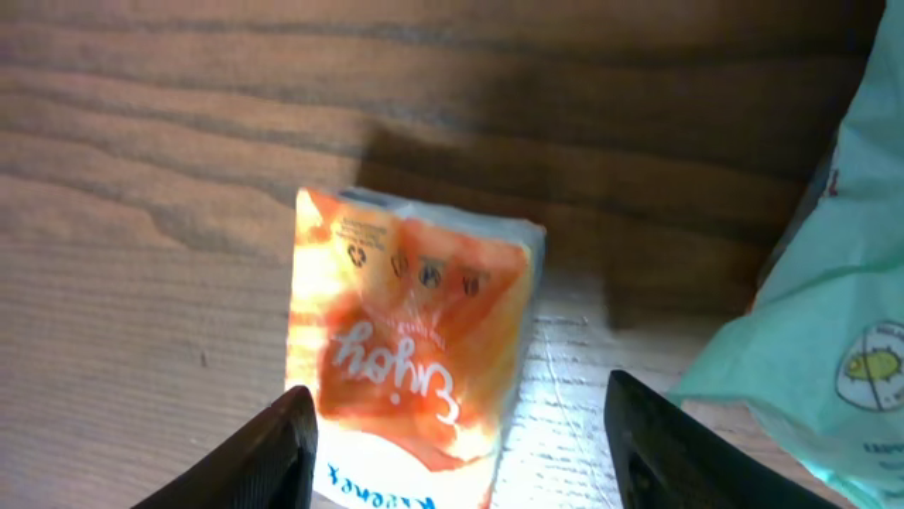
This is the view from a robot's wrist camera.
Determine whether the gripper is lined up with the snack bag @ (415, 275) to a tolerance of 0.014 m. no
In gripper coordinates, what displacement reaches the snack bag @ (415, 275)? left by 0.006 m; up by 0.029 m; forward by 0.010 m
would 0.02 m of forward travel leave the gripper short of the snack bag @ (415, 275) no
